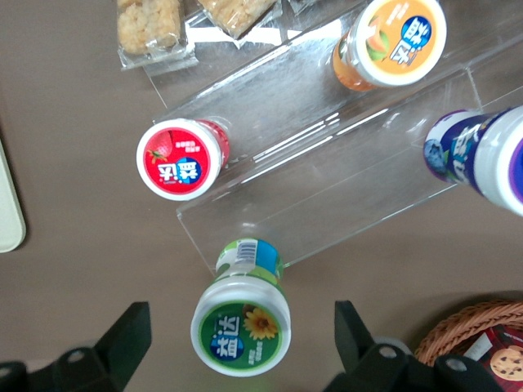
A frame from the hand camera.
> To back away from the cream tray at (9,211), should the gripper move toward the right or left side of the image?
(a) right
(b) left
a
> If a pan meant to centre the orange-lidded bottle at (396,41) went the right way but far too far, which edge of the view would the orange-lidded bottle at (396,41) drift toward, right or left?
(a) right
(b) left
b
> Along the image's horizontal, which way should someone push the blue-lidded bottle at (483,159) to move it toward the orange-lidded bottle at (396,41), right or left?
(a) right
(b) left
b
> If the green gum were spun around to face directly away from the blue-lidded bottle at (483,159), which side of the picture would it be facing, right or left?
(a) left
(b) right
a
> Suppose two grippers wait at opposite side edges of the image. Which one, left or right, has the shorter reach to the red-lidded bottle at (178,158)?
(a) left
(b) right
a
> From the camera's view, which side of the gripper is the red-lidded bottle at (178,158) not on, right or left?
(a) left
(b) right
b
